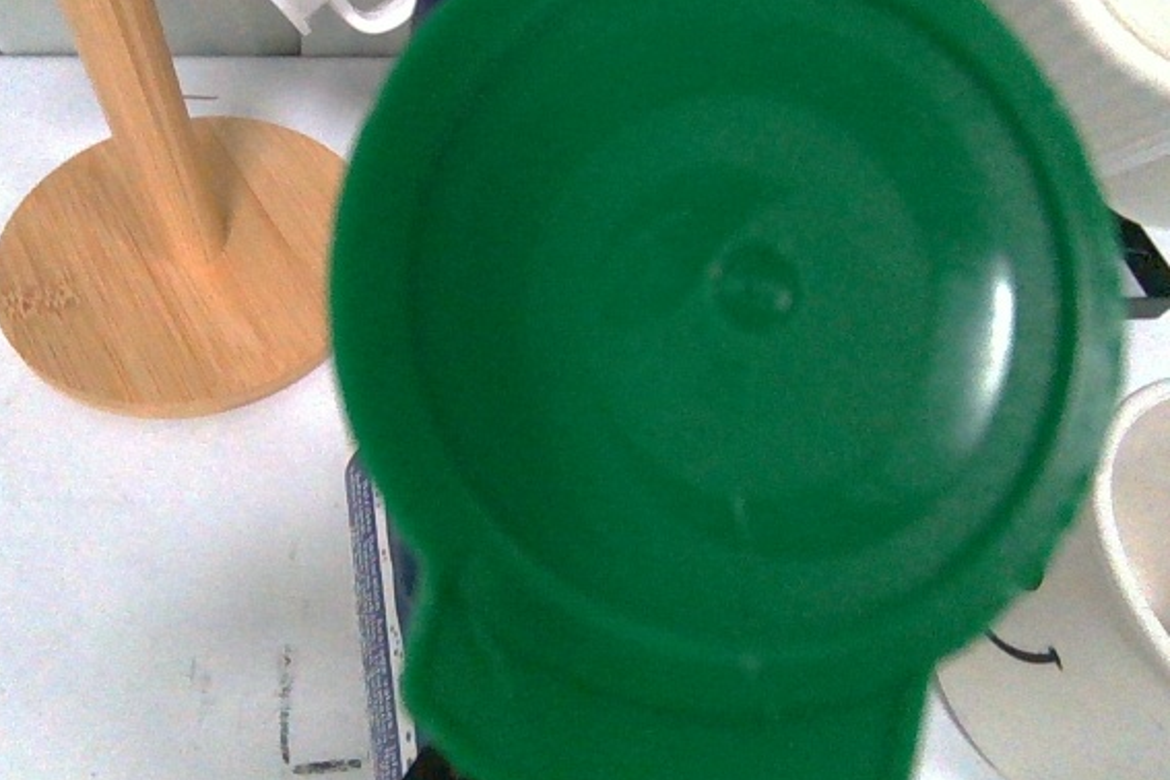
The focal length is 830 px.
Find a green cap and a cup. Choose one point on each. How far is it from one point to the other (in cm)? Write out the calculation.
Green cap: at (727, 308), depth ≈ 5.9 cm
Cup: at (1061, 696), depth ≈ 17.9 cm
Gap in the image plane ≈ 13.6 cm
Depth gap = 17.9 − 5.9 = 12.0 cm
Straight-line distance = √(gap in the image plane² + depth gap²) = √(13.6² + 12.0²) = 18.1 cm
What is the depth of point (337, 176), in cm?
29.9
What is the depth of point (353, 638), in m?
0.218
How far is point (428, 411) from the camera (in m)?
0.056
